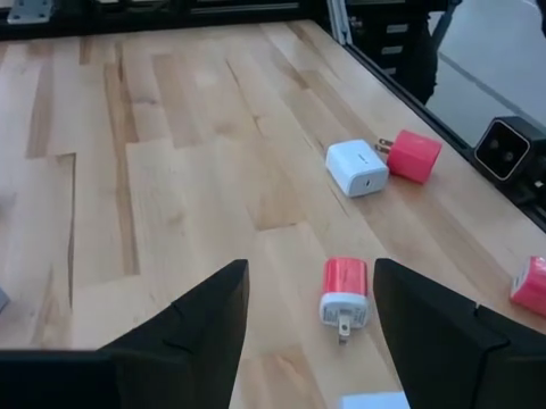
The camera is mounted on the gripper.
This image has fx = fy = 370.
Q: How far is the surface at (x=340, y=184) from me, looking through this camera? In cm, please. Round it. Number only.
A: 32
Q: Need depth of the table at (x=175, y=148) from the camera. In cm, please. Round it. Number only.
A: 36
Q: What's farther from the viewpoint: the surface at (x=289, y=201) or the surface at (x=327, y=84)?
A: surface at (x=327, y=84)
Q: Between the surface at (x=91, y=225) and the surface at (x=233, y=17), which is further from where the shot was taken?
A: surface at (x=233, y=17)
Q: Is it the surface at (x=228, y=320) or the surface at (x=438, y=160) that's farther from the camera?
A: surface at (x=438, y=160)
